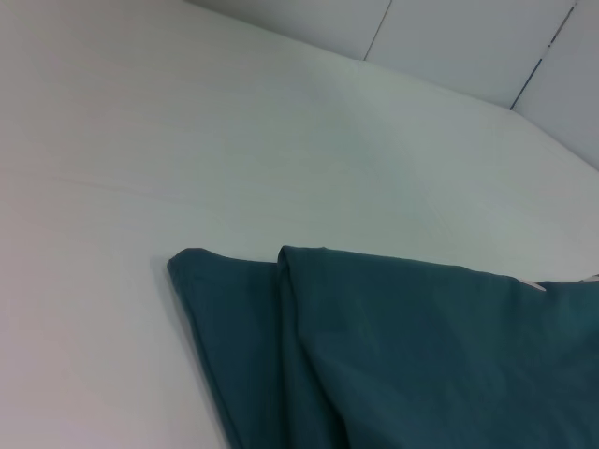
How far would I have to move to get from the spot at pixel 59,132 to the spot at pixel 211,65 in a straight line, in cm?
about 29.8 centimetres
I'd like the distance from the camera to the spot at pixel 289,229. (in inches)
about 16.1 inches
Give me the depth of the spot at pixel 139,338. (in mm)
about 268 millimetres
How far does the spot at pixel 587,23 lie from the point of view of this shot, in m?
about 1.102 metres
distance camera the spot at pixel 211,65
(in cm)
about 66.2 centimetres
